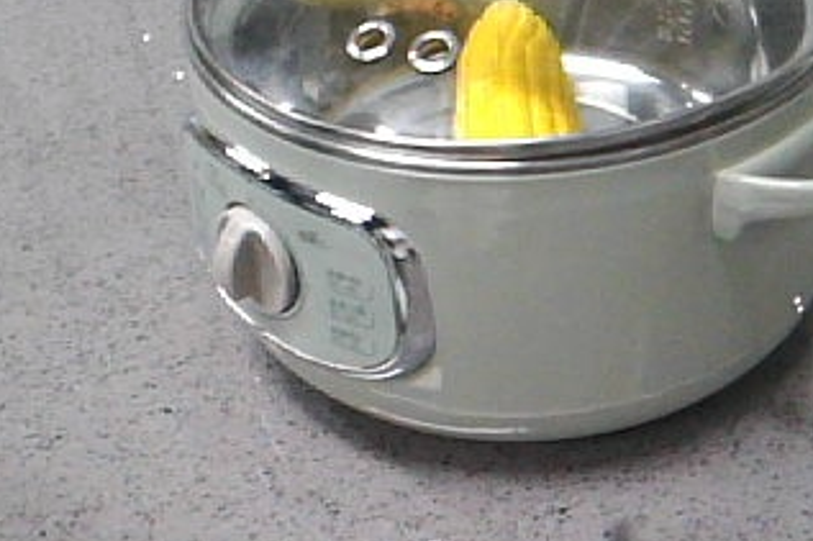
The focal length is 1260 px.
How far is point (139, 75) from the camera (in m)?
0.689
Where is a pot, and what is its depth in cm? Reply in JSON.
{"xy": [519, 283], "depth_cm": 38.8}
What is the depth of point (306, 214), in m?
0.394
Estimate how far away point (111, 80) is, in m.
0.686
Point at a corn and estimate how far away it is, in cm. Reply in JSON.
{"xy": [514, 78], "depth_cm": 48.6}
